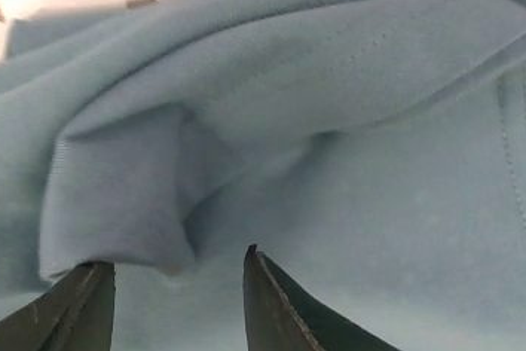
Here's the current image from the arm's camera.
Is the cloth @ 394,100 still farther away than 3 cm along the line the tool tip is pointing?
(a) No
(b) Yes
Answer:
(b) Yes
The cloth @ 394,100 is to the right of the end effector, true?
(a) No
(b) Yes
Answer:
(b) Yes
